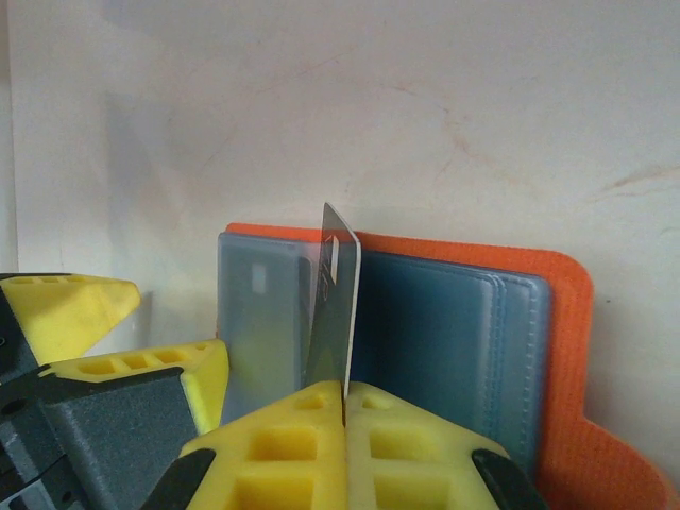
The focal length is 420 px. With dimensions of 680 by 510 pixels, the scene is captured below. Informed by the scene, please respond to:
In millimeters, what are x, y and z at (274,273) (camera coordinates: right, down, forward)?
(-22, 7, 147)

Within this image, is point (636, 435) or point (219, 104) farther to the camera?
point (219, 104)

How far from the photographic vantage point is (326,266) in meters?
0.117

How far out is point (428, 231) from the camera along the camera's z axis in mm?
115

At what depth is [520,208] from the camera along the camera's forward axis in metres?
0.098

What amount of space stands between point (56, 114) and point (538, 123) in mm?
423

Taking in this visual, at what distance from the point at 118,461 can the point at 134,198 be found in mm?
177

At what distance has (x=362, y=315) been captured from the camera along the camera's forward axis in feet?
0.371

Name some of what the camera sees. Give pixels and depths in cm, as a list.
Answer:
- card (338,308): 9.8 cm

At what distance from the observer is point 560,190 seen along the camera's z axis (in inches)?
3.63

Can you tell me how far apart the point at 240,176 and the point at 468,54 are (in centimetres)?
10.5

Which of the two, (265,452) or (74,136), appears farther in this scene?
(74,136)

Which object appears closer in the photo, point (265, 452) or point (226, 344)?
point (265, 452)

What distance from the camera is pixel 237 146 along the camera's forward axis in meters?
0.178

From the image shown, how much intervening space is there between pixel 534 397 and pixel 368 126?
0.288 feet

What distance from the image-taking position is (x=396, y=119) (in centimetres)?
12.2

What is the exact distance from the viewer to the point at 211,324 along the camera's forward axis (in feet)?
0.643

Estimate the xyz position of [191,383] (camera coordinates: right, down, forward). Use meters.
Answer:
(-0.048, 0.042, 0.137)
